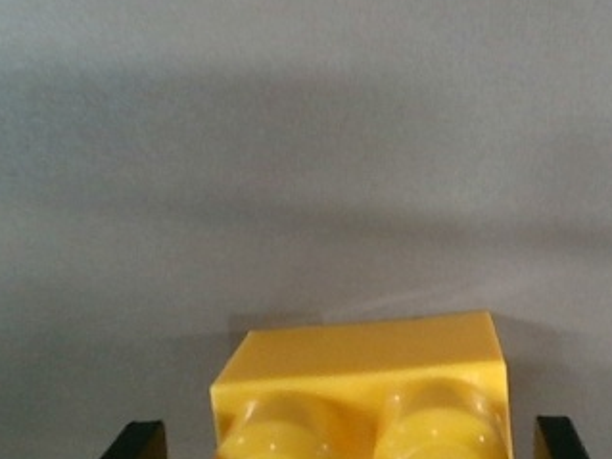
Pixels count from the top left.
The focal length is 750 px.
Measured from the camera, the block near x=357, y=365 is 17.0 cm away.
The surface at x=148, y=377 sits deeper in the scene than the surface at x=536, y=70, by 2.9 cm.
The photo places the surface at x=442, y=200 at a depth of 18.8 cm.
The depth at the surface at x=609, y=290 is 18.7 cm.
The direct distance between the surface at x=116, y=24 and the block near x=357, y=365 works out to 10.3 cm.
